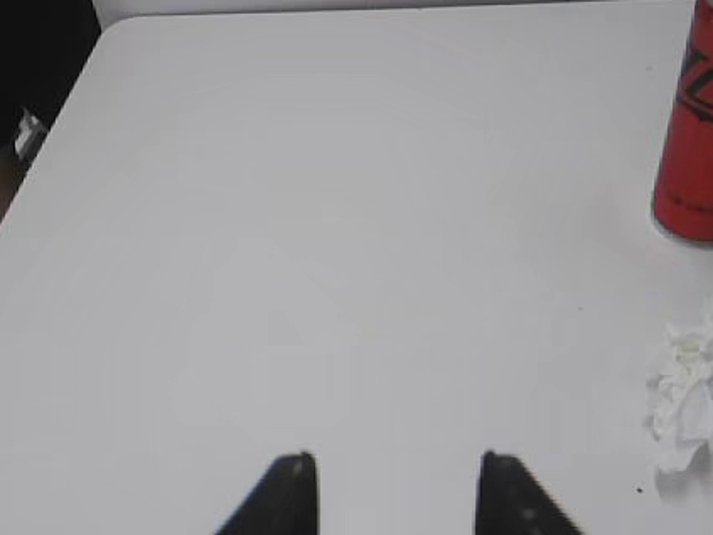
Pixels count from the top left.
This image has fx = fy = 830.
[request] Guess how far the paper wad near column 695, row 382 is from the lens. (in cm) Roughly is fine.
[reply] 37 centimetres.
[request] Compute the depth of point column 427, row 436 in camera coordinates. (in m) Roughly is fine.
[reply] 0.39 metres.
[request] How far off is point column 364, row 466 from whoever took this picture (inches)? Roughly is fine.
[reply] 15 inches.
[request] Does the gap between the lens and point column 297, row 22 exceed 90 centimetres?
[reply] No.
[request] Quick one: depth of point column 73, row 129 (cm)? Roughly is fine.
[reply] 60 centimetres.
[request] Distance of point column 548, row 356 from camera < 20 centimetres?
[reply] No.
